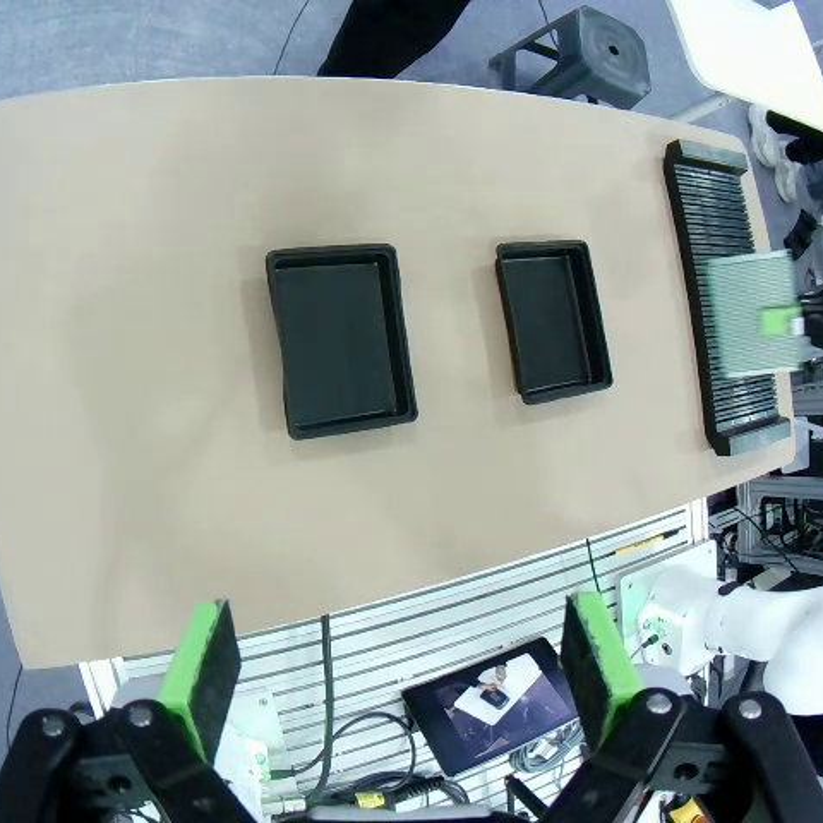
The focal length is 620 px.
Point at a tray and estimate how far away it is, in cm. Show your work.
Location: (336, 304)
Edges: (280, 346), (404, 329)
Apparent span = √((404 - 280)² + (346 - 329)²) = 125 px
Physical span ≈ 13.1 cm
Depth = focal length · physical span / apparent span = 620 · 13.1 / 125 = 65.0 cm
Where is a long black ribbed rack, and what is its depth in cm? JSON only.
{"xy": [744, 420], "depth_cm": 86.5}
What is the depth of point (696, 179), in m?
0.836
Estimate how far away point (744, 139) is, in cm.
229.6
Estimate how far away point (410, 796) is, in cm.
80.3
